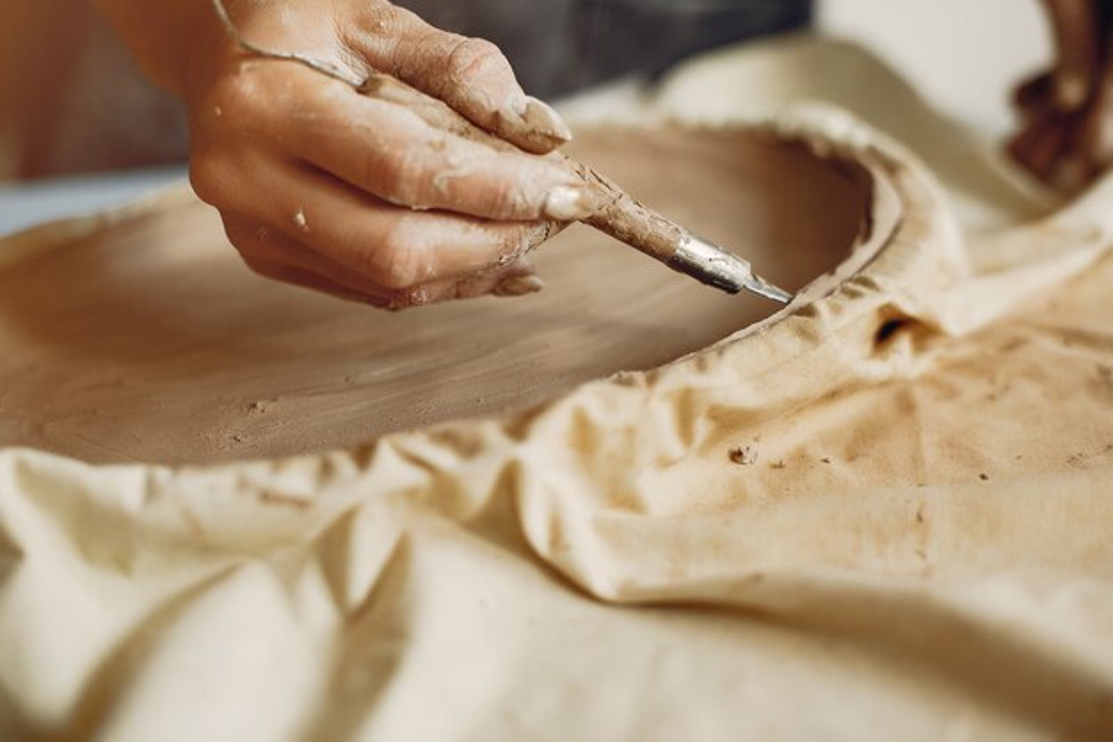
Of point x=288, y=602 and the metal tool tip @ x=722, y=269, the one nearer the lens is point x=288, y=602.
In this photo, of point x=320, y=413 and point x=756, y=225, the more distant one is point x=756, y=225.
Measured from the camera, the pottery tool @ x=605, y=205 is 16.7 inches away.
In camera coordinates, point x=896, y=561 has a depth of 15.2 inches.
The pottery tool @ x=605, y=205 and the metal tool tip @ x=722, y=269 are 1.6 inches apart.
